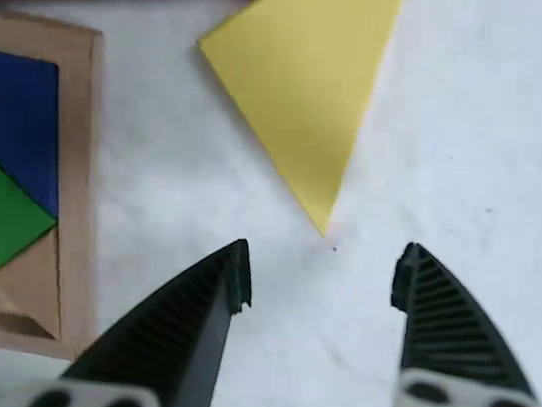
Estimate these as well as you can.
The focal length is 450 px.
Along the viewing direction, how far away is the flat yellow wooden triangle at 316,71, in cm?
~12.4 cm
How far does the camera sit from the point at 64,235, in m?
~0.150 m
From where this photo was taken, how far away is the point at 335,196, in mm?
~142 mm
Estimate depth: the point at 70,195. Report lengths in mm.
~145 mm
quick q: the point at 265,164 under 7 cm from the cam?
no
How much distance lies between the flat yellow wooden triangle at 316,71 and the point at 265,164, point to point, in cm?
~3.4 cm
